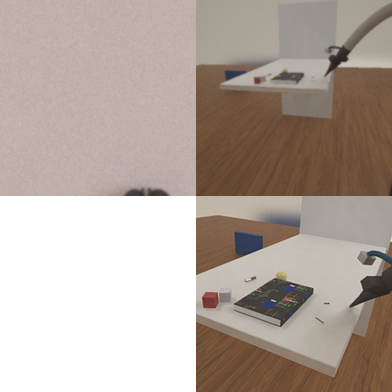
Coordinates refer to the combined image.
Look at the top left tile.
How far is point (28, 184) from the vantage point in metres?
0.142

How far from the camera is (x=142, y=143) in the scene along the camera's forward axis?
0.141 metres

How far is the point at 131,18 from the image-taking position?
0.150 m

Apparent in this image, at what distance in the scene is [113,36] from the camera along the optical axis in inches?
5.88

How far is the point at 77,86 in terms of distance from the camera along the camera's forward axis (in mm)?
147

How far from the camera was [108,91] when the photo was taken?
0.146 meters

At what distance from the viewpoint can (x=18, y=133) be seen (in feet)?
0.479

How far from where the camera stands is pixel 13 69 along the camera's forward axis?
151mm

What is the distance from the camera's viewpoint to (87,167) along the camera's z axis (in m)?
0.141
